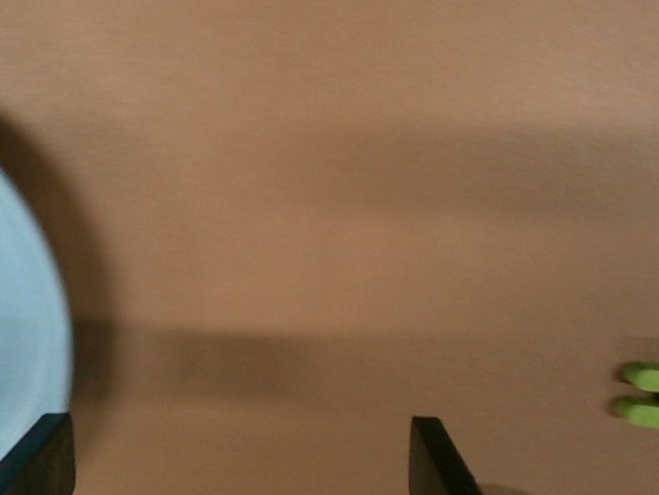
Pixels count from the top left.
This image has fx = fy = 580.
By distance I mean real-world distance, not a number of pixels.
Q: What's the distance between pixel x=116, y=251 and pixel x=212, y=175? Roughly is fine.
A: about 5 cm
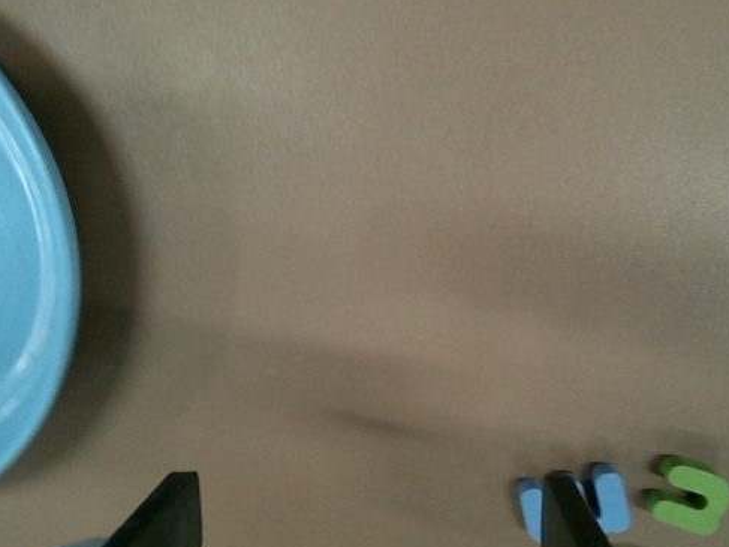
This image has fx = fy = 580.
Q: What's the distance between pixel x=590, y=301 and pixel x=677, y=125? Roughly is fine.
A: about 6 cm
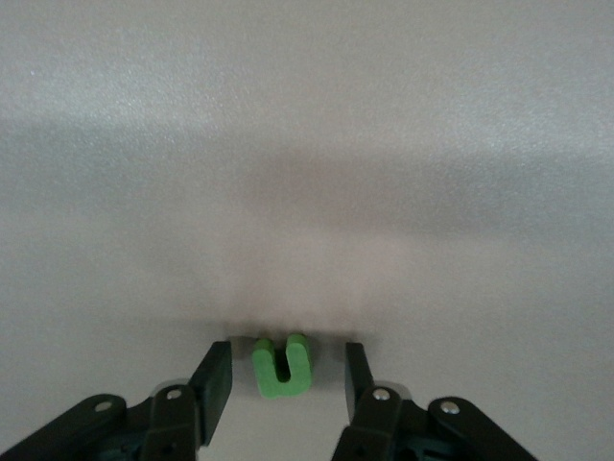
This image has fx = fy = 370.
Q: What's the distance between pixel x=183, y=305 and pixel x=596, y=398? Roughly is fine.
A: about 18 cm
